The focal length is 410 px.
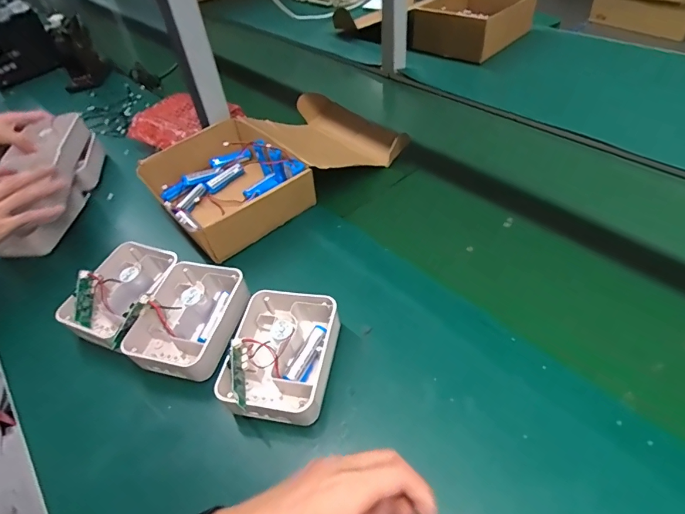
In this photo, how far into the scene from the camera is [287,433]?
0.407m

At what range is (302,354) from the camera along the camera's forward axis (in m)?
0.430

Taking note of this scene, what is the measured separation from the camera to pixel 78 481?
15.55 inches

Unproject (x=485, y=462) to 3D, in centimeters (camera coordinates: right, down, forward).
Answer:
(12.6, 18.1, 36.6)

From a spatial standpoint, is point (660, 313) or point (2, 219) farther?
point (2, 219)

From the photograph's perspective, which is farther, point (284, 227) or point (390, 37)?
point (390, 37)

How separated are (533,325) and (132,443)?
17.00 inches

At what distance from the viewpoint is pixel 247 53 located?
1236mm

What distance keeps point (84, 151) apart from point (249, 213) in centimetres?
37.6

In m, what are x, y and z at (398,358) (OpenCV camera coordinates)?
(0.060, 0.108, 0.441)

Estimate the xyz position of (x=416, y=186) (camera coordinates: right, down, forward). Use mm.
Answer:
(118, -112, 662)

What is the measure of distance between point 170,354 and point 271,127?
1.338 ft

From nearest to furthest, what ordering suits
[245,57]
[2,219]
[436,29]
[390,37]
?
[2,219], [390,37], [436,29], [245,57]

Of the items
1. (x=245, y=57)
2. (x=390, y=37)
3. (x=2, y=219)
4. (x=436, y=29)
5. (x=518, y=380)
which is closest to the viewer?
(x=518, y=380)

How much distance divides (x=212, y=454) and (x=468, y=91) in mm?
868

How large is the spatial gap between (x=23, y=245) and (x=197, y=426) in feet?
1.284

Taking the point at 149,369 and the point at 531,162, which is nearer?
the point at 149,369

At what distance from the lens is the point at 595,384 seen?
401 millimetres

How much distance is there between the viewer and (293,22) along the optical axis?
1.147 m

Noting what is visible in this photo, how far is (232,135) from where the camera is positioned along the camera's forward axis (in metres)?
0.688

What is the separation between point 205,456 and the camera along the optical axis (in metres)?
0.407

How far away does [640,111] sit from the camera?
2.667 feet

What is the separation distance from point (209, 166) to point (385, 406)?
487 mm
